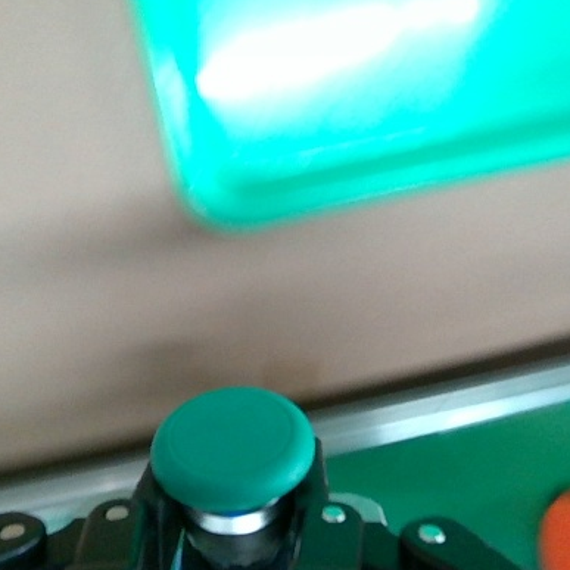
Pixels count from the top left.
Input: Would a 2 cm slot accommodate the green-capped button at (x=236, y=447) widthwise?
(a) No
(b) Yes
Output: a
